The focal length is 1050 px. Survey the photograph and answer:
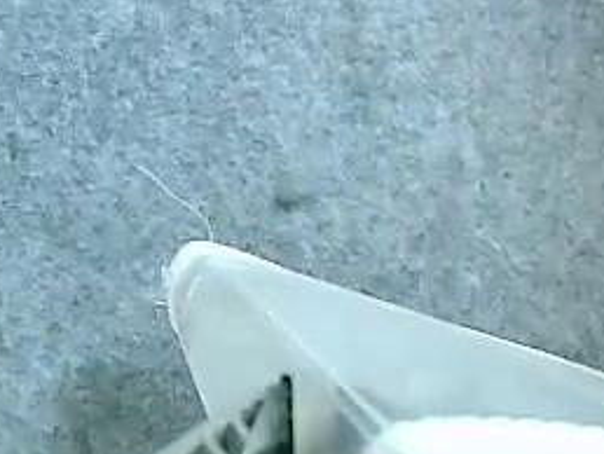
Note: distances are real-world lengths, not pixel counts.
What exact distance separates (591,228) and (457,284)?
6.1cm

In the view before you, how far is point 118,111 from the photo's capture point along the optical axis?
0.326 metres

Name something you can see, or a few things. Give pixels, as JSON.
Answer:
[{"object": "white pouch", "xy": [462, 368]}]

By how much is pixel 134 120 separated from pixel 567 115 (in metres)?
0.159

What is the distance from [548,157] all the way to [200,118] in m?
0.127

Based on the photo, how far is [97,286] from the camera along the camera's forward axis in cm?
29.8

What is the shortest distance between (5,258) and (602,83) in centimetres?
22.7

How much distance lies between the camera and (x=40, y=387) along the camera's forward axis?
28.3 centimetres

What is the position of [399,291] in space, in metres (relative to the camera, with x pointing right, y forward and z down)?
(0.031, 0.334, 0.020)

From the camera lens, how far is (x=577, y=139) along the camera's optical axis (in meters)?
0.382

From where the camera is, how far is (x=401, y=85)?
367 mm

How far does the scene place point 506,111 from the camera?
37.7 cm

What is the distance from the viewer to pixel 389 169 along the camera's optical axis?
0.352 meters

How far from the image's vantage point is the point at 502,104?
378mm

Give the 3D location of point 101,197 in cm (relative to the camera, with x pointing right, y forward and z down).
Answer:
(-5.7, 31.1, -0.8)
